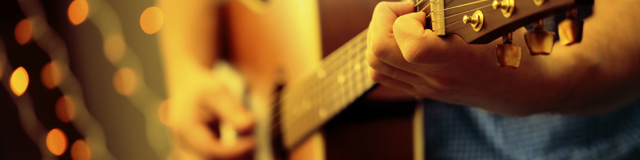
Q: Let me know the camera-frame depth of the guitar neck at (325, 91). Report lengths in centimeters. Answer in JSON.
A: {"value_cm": 50.1}
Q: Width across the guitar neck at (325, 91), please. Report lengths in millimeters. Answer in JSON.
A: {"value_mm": 54}
